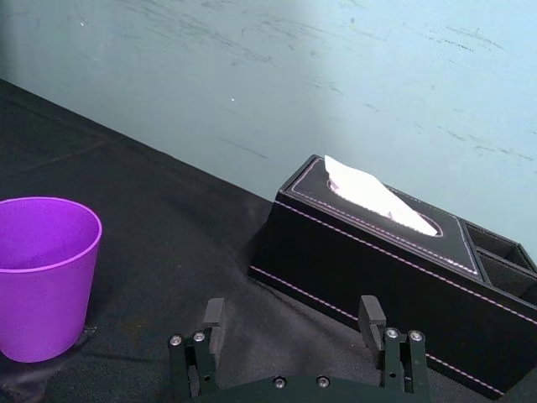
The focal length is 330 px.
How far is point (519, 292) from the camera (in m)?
0.295
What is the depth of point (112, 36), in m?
0.717
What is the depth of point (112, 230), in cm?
30.6
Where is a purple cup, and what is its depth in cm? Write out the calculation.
Pixel: (49, 234)
Opposite edges: (51, 197), (51, 358)
Apparent size = 358 − 197 = 161 px
True size ≈ 9.5 cm
Distance from the camera = focal length × true size / apparent size = 330 × 9.5 / 161 = 19.5 cm
